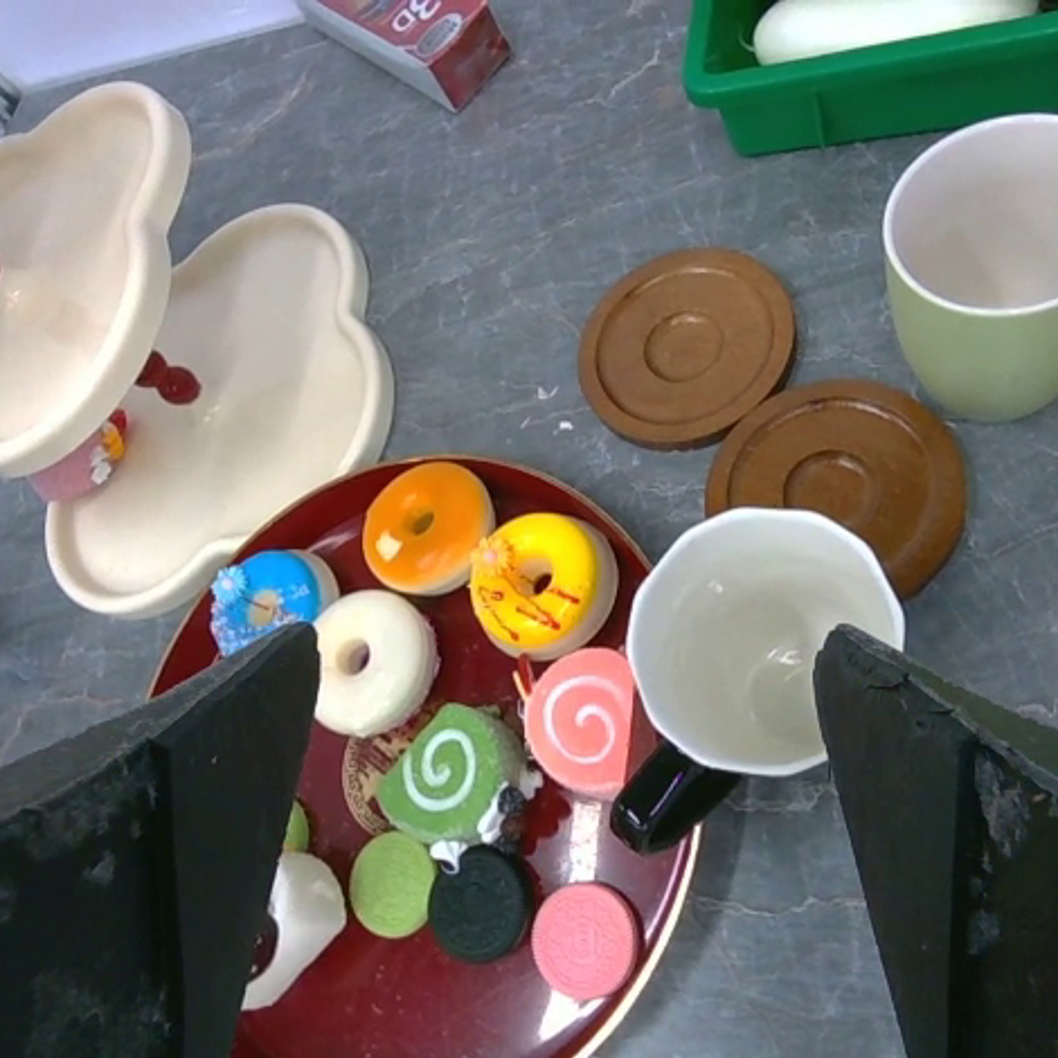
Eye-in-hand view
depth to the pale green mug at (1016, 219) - 0.34 meters.
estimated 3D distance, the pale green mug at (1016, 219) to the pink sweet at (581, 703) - 0.26 meters.
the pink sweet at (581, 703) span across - 0.04 meters.
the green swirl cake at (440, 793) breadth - 0.05 meters.
